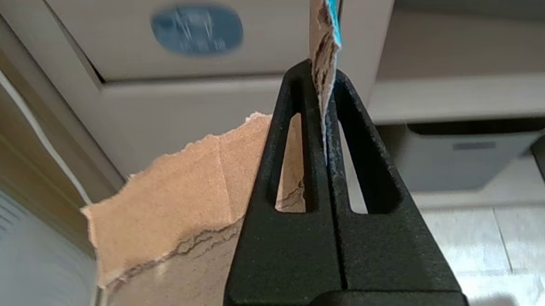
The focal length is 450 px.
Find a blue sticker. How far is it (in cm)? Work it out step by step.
Pixel: (196, 26)
Edge pixels: (152, 28), (242, 28)
Size in the image = 242 − 152 = 90 px
True size ≈ 9.9 cm
Depth = focal length × true size ÷ size in the image = 450 × 9.9 ÷ 90 = 49.5 cm
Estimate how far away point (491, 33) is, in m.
0.79
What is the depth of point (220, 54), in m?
0.55
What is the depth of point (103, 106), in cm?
60.8
